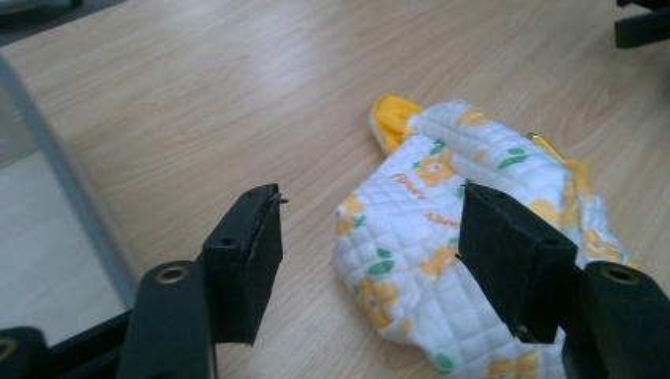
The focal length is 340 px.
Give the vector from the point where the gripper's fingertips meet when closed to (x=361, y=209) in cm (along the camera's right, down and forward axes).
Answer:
(0.5, 0.3, 7.6)

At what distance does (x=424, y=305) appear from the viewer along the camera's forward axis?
0.162 m

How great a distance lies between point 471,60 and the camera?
0.336 meters

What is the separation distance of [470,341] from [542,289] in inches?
3.73

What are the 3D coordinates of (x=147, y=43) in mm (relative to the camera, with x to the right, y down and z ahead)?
(-195, -152, 353)

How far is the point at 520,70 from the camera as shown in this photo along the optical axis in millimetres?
329

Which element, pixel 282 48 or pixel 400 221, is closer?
pixel 400 221

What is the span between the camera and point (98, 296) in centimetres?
20.9

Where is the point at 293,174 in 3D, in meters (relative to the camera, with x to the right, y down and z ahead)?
(-0.032, -0.012, 0.260)

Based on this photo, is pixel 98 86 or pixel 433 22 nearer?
pixel 98 86

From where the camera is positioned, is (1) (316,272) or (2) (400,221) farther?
(1) (316,272)

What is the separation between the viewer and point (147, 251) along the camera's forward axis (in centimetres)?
22.5

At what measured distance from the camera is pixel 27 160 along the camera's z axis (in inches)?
10.28

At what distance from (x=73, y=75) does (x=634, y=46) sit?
1.622ft

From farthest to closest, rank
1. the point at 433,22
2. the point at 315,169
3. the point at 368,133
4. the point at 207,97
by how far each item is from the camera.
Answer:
the point at 433,22
the point at 207,97
the point at 368,133
the point at 315,169

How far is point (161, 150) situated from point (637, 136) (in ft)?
1.272

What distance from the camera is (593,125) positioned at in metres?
0.287

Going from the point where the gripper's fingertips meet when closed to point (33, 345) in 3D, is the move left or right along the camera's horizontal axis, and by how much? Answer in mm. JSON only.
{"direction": "left", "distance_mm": 57}

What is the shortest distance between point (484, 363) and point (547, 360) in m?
0.026

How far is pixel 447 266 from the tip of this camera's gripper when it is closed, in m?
0.076

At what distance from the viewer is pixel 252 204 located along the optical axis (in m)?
0.088

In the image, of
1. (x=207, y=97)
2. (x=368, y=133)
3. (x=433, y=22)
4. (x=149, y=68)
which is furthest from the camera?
(x=433, y=22)

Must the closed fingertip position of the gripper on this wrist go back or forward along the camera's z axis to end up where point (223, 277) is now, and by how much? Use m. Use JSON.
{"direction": "back", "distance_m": 0.044}

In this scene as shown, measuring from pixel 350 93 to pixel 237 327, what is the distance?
0.266m

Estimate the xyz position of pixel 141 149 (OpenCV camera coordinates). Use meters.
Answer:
(-0.156, -0.033, 0.274)

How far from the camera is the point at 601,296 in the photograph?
0.191ft

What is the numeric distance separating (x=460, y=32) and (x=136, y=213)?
0.352m
